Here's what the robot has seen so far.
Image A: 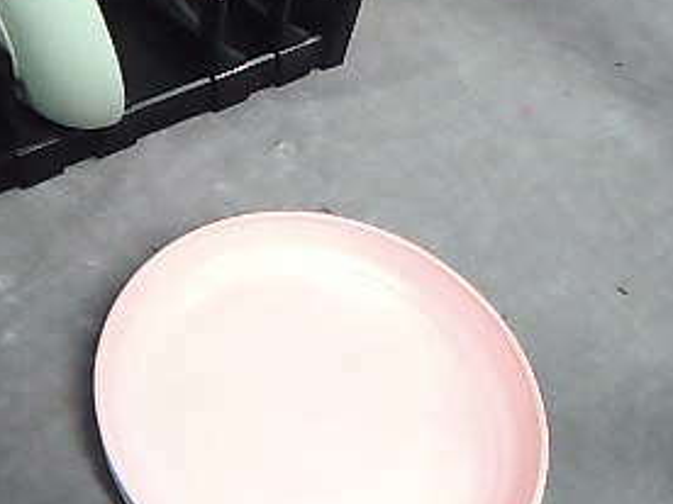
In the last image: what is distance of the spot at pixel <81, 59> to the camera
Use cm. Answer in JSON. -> {"value_cm": 45.8}
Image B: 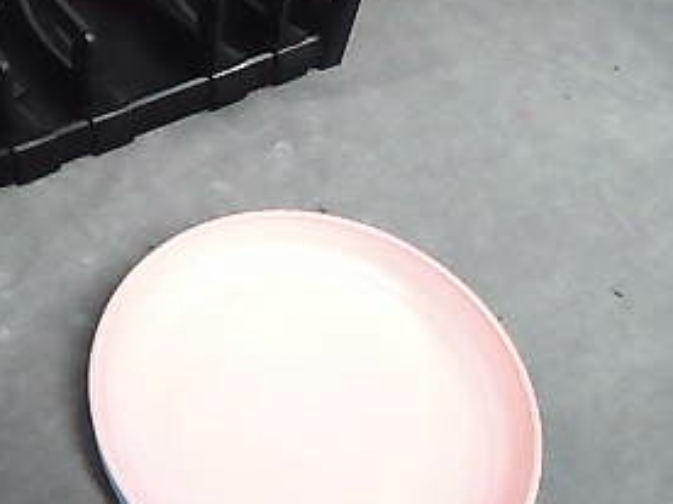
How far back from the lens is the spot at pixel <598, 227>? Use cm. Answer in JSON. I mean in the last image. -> {"value_cm": 63.0}
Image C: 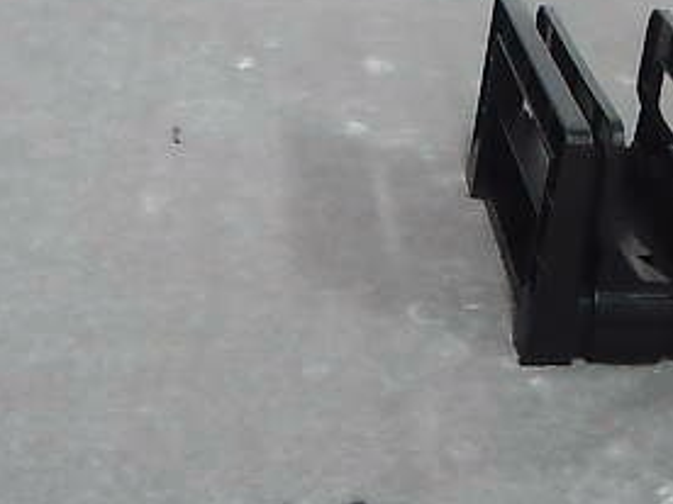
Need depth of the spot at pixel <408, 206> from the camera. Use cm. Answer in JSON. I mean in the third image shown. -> {"value_cm": 42.4}
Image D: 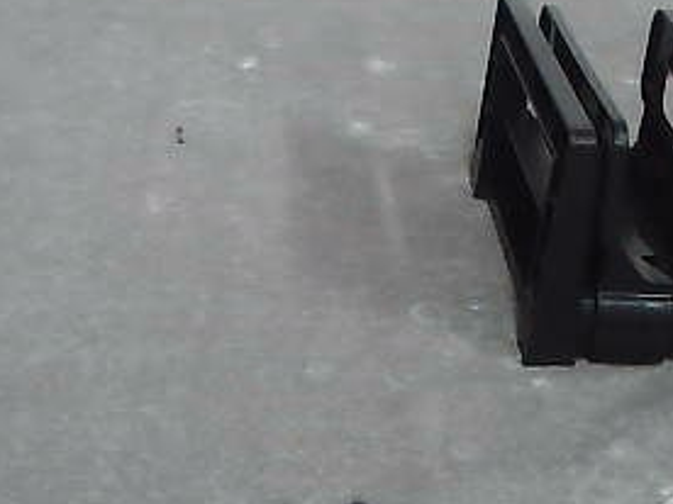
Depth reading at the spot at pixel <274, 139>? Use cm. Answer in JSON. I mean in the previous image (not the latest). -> {"value_cm": 46.7}
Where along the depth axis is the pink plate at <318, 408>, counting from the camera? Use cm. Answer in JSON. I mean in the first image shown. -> {"value_cm": 50.5}
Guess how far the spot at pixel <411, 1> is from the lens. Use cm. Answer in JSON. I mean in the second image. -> {"value_cm": 71.5}
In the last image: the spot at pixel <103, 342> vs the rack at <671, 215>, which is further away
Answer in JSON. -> {"value": "rack at <671, 215>"}
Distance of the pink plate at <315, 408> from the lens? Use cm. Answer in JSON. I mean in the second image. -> {"value_cm": 50.6}
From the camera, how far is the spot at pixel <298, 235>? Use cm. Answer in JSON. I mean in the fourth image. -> {"value_cm": 40.2}
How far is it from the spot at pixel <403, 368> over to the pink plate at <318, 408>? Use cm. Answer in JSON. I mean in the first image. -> {"value_cm": 4.9}
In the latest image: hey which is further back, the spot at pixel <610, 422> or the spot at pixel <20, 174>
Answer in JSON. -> {"value": "spot at pixel <20, 174>"}
